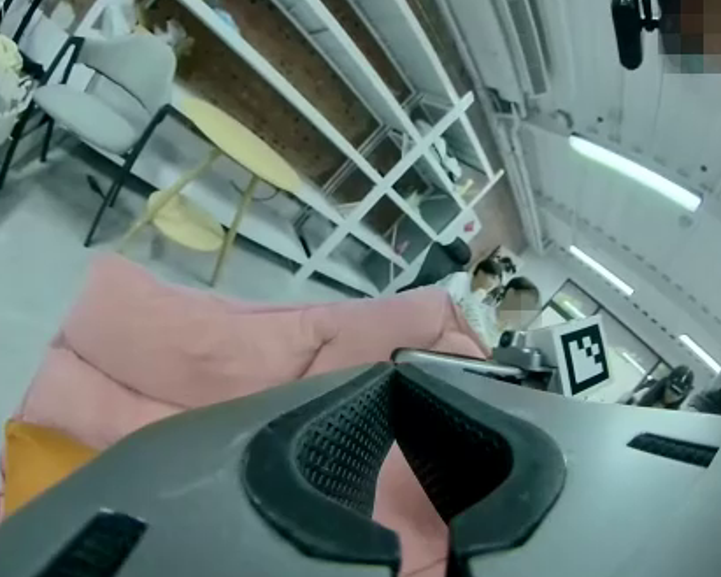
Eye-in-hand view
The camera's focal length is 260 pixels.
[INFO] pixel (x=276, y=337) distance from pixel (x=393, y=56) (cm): 228.7
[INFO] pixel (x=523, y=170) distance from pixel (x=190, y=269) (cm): 360.7
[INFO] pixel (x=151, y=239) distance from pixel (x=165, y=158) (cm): 63.7
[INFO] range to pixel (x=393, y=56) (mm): 1625
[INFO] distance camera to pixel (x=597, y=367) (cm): 18.0
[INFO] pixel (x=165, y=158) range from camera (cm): 139.3
